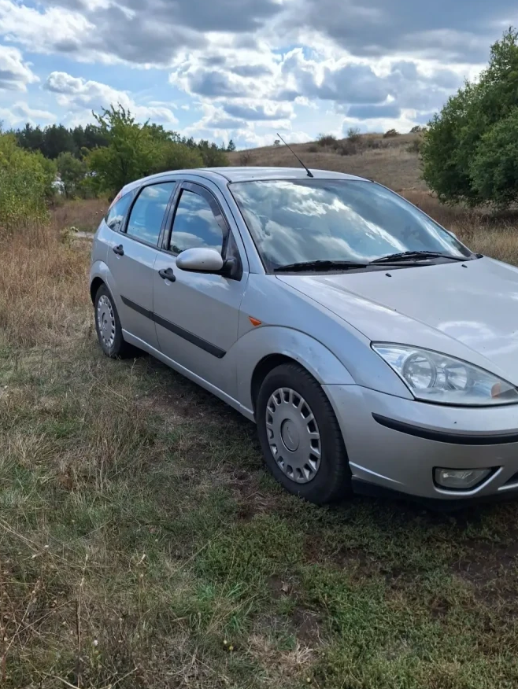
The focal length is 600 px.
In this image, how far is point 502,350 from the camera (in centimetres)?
260

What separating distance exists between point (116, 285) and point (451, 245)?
260 centimetres

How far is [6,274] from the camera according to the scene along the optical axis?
25.5 ft

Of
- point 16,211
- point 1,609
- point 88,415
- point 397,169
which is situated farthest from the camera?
point 397,169

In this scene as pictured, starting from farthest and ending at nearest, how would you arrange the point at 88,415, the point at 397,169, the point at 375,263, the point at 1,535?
the point at 397,169 → the point at 88,415 → the point at 375,263 → the point at 1,535

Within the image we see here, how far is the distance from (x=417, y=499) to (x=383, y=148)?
5664 centimetres

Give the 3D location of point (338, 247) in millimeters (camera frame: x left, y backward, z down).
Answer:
(-463, -3459, -563)

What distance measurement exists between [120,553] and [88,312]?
190 inches

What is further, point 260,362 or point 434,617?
point 260,362

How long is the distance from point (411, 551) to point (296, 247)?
5.63ft

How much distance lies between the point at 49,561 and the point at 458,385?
5.97ft

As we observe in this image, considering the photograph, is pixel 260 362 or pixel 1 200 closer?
pixel 260 362

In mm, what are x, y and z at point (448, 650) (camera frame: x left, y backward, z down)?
(-669, -2095, 1081)

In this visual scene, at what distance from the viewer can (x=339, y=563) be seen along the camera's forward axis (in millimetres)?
2605

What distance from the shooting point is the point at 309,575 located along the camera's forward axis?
2495 millimetres

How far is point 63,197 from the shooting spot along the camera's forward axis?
4722 cm

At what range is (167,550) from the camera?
2704 millimetres

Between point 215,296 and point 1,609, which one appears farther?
point 215,296

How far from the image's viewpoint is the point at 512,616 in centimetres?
226

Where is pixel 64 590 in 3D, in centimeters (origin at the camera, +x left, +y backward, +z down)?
(75, -234, 95)

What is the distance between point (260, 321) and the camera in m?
3.13

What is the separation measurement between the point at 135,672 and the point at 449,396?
1.53 metres

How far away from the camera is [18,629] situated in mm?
2048
